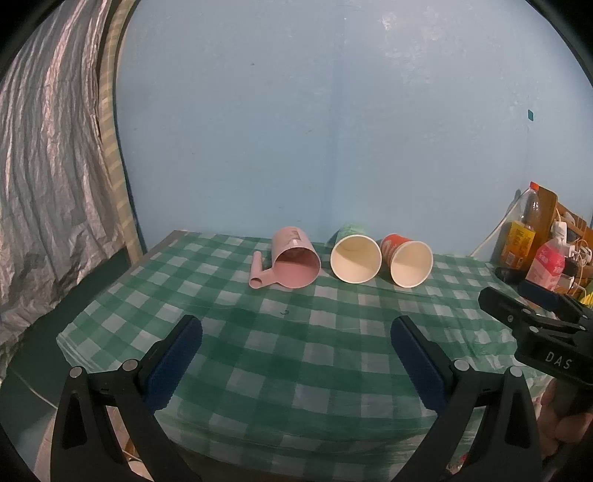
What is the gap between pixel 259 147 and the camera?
1.338 feet

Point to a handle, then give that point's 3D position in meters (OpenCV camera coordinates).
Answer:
(257, 268), at (-0.057, 0.030, 0.348)

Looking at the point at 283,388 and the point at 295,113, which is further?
the point at 295,113

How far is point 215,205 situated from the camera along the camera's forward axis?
18.52 inches

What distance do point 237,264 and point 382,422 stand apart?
330 mm

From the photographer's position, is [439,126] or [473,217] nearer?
[439,126]

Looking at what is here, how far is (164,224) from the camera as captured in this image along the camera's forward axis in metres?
0.502

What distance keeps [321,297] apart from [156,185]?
17.56 inches

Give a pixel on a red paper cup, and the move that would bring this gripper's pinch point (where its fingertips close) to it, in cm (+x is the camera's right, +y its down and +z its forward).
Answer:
[408, 260], offset (20.6, -1.5, 24.5)

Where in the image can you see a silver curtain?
[45, 185]

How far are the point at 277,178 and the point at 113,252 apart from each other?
0.434 meters

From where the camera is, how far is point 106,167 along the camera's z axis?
1.154 feet

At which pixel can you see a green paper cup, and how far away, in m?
(356, 258), 0.389 m

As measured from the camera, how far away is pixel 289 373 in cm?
21.3

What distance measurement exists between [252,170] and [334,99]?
0.702ft

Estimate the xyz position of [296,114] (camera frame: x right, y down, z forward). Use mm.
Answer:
(4, -251, 373)

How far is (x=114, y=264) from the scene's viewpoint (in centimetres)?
43.2

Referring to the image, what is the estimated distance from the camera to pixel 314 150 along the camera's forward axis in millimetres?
405

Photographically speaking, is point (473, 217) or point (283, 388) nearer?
point (283, 388)

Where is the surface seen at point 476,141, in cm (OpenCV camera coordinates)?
(40.6, -23.9, 34.2)

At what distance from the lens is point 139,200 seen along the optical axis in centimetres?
47.5

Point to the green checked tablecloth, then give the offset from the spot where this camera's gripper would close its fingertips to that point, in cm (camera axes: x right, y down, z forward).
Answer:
(297, 352), offset (0.3, 8.2, 10.7)
